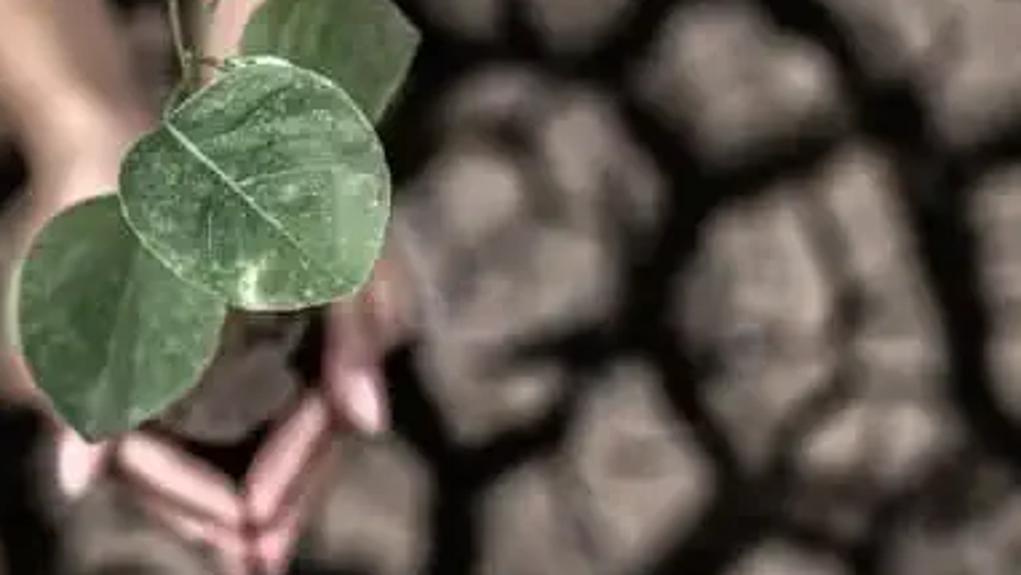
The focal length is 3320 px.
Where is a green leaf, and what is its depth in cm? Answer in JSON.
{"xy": [263, 188], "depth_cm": 88.6}
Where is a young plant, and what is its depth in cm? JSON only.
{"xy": [223, 135], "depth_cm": 89.2}
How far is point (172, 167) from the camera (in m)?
0.896
